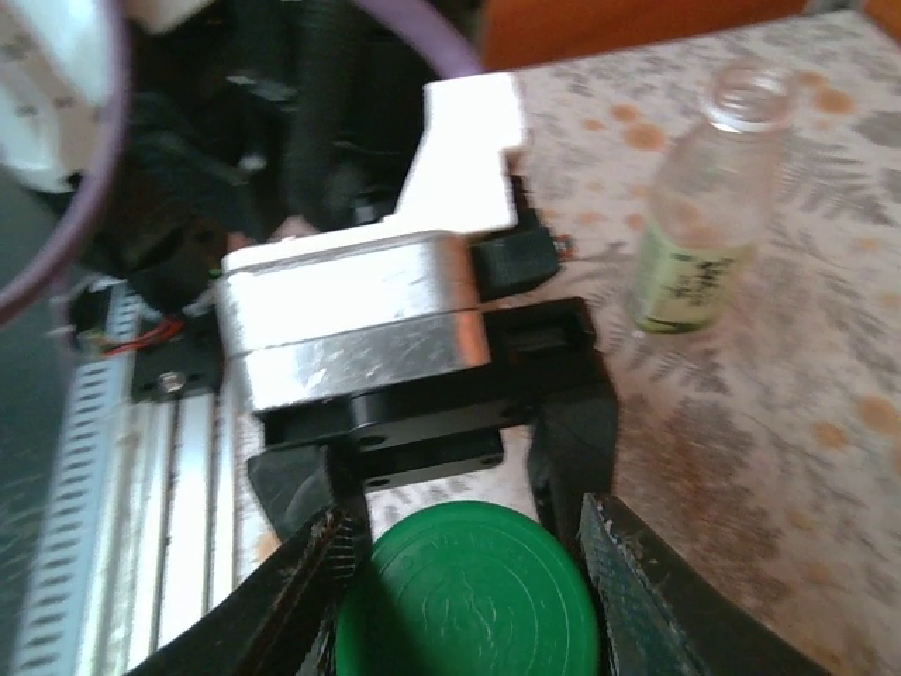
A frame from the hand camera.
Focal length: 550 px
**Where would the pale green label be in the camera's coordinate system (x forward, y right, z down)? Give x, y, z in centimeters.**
[33.1, 14.0, -3.5]

